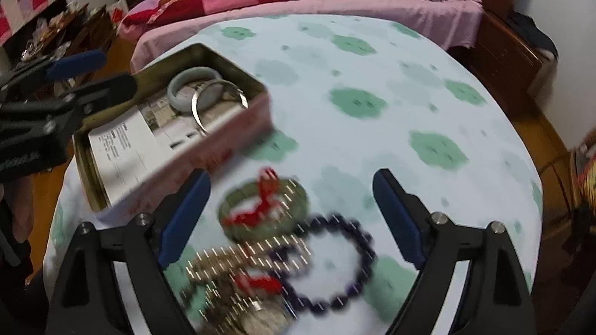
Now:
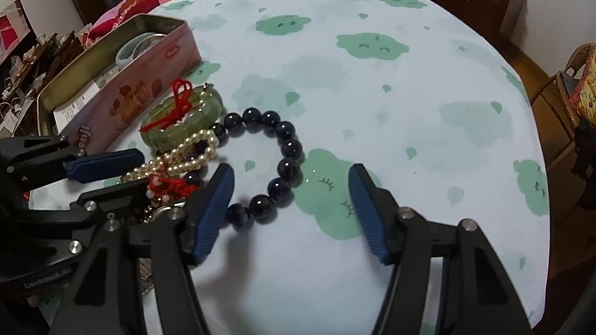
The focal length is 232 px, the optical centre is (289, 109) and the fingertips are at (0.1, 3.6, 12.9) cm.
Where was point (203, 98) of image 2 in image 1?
[291, 196]
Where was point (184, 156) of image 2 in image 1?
[270, 254]
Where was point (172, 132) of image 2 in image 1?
[260, 232]
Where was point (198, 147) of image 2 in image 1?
[286, 249]
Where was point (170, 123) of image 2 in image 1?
[256, 220]
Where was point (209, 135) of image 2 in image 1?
[301, 243]
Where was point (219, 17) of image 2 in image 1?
[289, 69]
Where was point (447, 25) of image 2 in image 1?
[499, 130]
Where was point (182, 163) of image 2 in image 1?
[269, 261]
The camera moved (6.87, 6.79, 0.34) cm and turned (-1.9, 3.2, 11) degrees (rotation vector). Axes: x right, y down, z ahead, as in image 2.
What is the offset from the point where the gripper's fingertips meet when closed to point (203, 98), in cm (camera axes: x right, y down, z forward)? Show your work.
Match in image 1: (291, 196)
Lens distortion: small
With the camera's turn undone = (291, 196) rotated by (1.9, -3.2, -11) degrees = (294, 187)
Shift in x = 294 - 203 = 91 px
Pixels from centre = 294 - 289 = 5 px
Depth = (focal length * move right - pixels from centre * move ahead) / shift = (232 * 6.87 - 5 * 0.34) / 91 = (1593.84 - 1.7) / 91 = 1592.14 / 91 = 17.5 cm
Right of the camera ≈ -6.8 cm
Down from the camera ≈ -0.9 cm
Offset = (right, down, depth) - fingertips = (-6.8, -0.9, 17.5) - (0.1, 3.6, 12.9) = (-6.9, -4.5, 4.6) cm
Would closing now pinch that exact spot? no
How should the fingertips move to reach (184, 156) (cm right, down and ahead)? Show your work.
Match in image 1: (270, 254)
Lens distortion: too large to triangulate
Depth ≈ 14.4 cm
Right of the camera ≈ -7.1 cm
Down from the camera ≈ 3.2 cm
Offset = (right, down, depth) - fingertips = (-7.1, 3.2, 14.4) - (0.1, 3.6, 12.9) = (-7.2, -0.4, 1.5) cm
Would closing now pinch that exact spot? no
